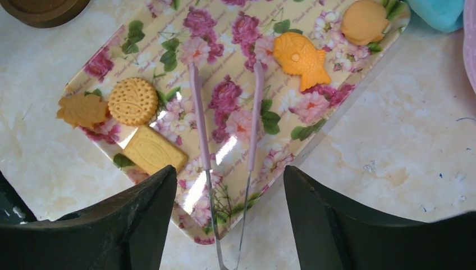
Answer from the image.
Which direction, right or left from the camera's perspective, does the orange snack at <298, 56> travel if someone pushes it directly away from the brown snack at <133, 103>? Right
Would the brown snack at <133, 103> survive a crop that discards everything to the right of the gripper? Yes
